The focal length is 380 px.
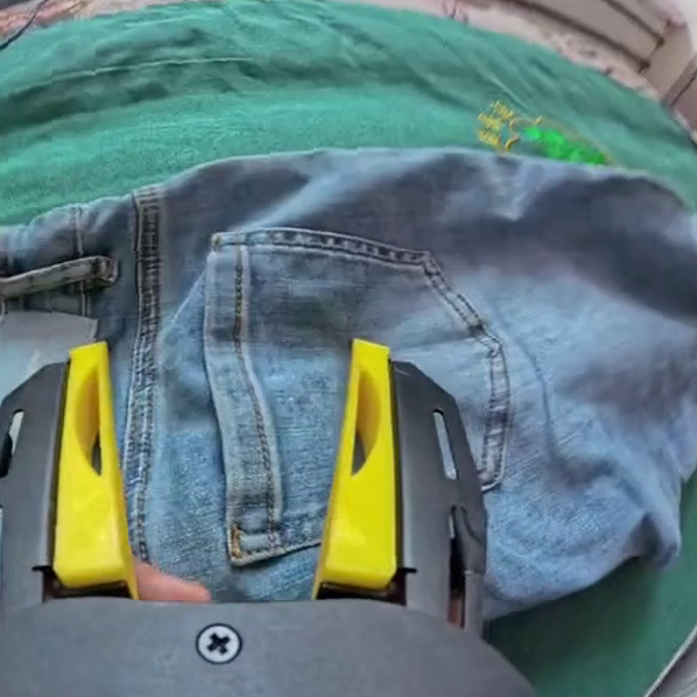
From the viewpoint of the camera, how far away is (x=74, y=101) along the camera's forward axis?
0.802ft

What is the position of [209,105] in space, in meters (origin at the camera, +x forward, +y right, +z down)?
(0.285, -0.110, -0.217)

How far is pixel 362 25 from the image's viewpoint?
0.378 meters

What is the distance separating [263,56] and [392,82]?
13.6 cm

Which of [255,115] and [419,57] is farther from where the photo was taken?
[419,57]

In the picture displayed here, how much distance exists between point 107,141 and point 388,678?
13.75 inches

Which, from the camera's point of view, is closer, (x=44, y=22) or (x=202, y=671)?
(x=202, y=671)

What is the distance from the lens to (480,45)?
0.448 meters

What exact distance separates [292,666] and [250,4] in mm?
558

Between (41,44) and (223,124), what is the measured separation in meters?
0.278

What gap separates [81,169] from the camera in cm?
21.9

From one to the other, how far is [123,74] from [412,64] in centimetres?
31.3

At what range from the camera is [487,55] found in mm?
442

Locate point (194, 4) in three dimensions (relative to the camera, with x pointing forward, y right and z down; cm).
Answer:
(33.2, -15.2, -42.6)

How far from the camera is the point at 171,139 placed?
9.93 inches

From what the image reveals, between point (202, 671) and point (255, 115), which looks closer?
point (202, 671)

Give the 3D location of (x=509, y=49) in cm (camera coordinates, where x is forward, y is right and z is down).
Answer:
(47.7, 28.2, -44.1)

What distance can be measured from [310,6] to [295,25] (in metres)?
0.069

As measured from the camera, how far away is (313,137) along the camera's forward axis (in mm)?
289

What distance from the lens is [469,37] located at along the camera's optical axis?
0.449 metres

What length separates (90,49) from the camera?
256mm
